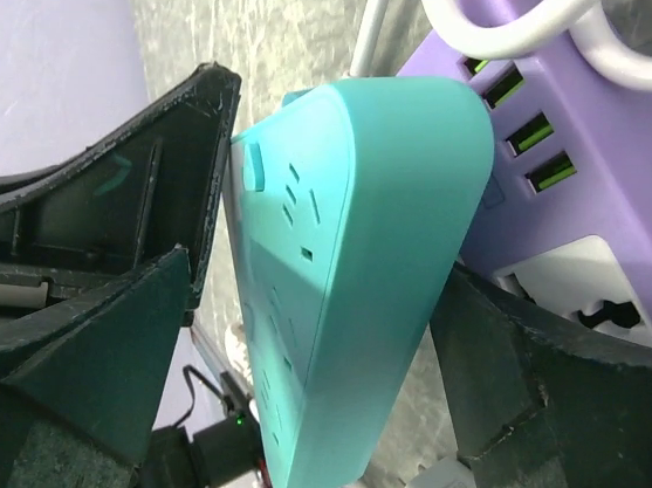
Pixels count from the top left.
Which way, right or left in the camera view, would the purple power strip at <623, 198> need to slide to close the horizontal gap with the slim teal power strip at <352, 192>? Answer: Left
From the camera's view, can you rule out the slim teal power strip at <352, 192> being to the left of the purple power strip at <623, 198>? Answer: No
